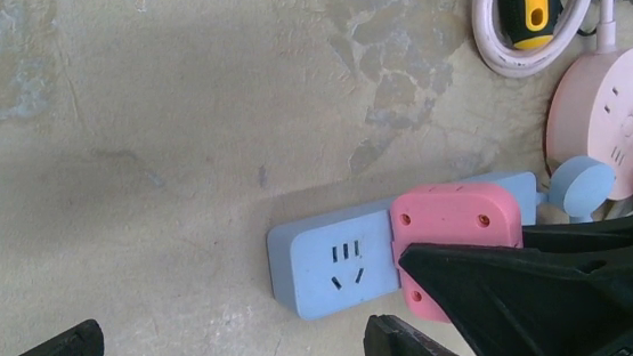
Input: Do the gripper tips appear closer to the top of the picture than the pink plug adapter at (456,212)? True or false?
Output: False.
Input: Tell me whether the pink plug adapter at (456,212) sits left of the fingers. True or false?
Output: false
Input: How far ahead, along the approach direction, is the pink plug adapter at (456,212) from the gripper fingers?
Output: About 7 centimetres.
